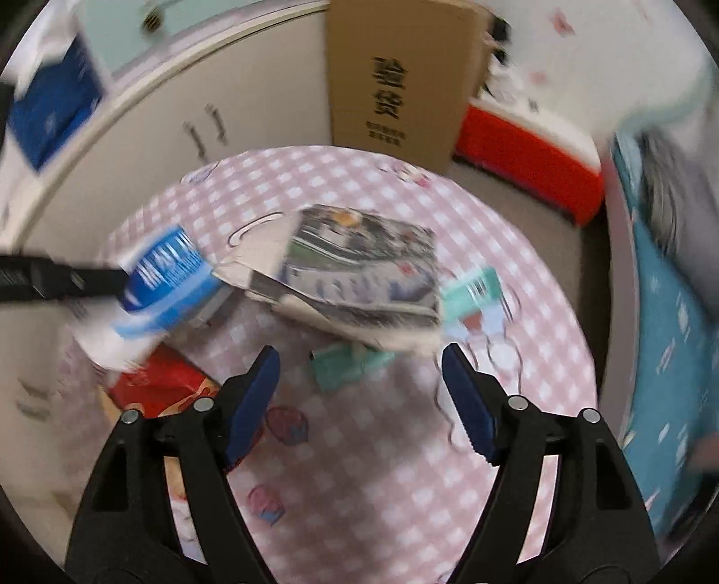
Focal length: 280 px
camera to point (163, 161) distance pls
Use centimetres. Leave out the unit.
44.0
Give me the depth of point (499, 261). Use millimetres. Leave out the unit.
216
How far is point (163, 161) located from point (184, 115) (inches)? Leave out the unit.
4.3
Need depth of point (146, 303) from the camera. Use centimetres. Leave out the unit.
12.1
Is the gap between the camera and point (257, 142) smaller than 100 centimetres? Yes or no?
Yes
